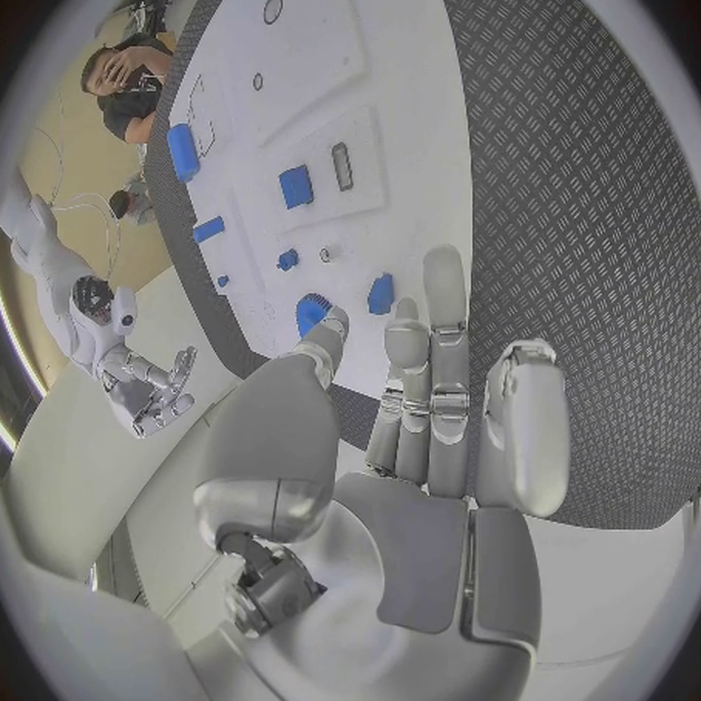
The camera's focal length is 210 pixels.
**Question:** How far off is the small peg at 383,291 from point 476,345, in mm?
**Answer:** approximately 71 millimeters

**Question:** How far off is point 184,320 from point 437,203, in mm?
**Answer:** approximately 1264 millimeters

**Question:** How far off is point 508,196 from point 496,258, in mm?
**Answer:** approximately 29 millimeters

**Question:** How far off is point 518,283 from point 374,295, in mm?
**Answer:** approximately 90 millimeters

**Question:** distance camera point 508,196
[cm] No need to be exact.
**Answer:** approximately 8 centimeters

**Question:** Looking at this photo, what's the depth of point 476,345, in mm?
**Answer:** approximately 131 millimeters

